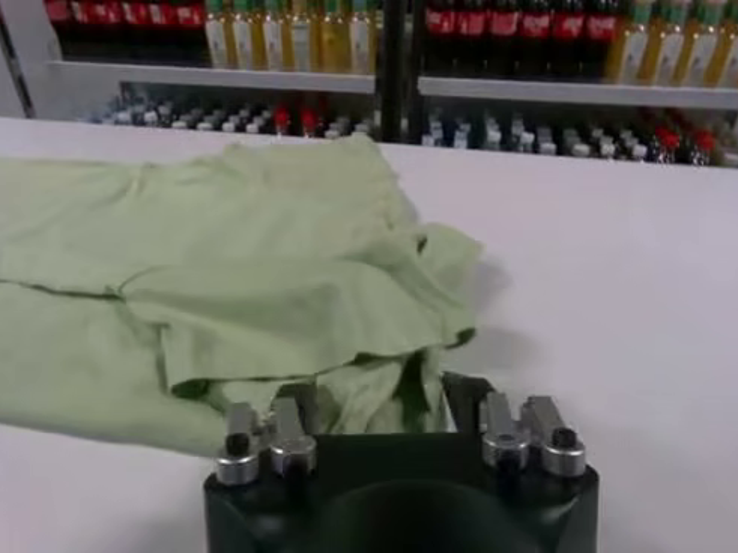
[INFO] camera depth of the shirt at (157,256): 0.370 m
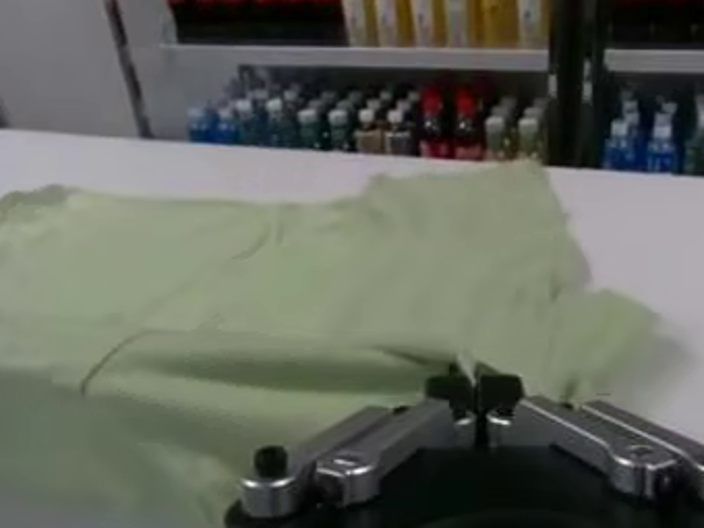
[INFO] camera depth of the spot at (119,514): 0.370 m
